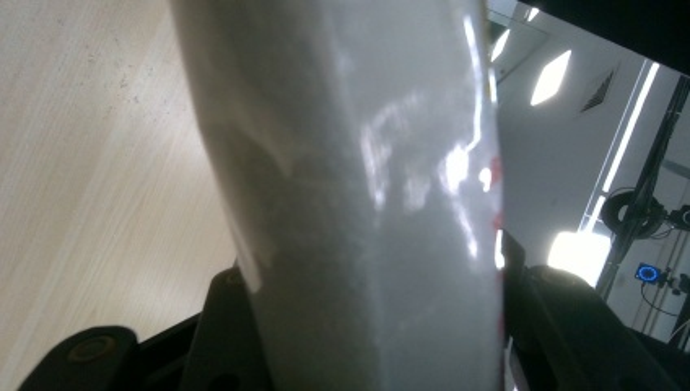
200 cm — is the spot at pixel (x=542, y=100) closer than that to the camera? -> no
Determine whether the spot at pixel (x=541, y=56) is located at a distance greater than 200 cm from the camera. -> yes
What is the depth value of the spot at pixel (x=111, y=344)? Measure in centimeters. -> 6.0 cm
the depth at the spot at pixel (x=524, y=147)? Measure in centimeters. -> 319.7 cm
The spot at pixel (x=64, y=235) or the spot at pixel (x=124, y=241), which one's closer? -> the spot at pixel (x=64, y=235)
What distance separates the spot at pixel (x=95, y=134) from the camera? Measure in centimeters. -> 19.3 cm
